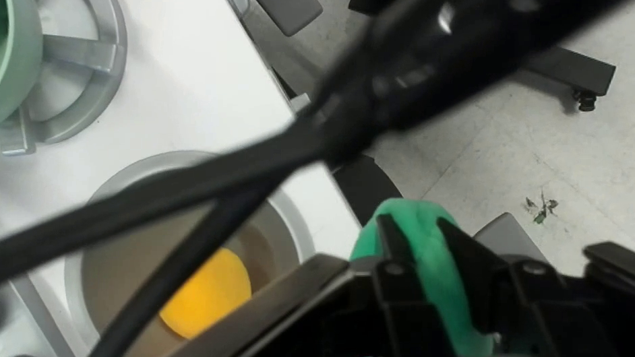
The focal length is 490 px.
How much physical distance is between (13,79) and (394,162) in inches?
40.87

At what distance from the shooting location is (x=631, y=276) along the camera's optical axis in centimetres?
11.1

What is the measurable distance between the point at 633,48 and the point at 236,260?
4.002 feet

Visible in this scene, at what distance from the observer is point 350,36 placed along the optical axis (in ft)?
3.94

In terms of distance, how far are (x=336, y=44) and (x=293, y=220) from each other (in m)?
0.96

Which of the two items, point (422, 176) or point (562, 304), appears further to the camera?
point (422, 176)

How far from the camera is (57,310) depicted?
0.33m

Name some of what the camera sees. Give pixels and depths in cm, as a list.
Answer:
- sink [112,271]: 33.0 cm

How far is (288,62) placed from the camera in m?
1.23

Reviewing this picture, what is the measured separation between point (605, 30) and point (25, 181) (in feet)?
4.15

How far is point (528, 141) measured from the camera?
120.0 centimetres

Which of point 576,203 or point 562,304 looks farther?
point 576,203

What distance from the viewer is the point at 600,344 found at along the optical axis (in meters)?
0.09

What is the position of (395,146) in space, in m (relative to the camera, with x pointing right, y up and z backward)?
(0.195, 0.080, -1.231)

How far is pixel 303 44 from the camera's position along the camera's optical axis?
1.22 m

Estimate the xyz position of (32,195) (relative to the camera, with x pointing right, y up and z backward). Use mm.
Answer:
(-185, -11, -329)

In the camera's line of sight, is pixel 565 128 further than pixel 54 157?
Yes

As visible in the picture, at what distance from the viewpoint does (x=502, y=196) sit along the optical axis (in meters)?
1.21
